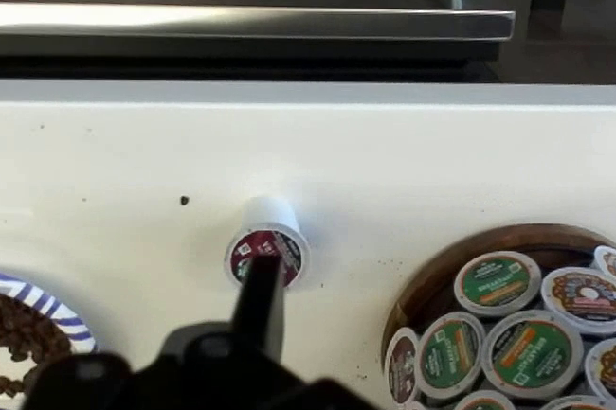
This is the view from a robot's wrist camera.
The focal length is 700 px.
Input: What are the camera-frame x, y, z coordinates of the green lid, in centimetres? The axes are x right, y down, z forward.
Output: (9.7, 7.4, 34.6)
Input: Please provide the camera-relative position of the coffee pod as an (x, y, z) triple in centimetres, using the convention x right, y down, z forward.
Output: (-3.8, 0.8, 38.1)
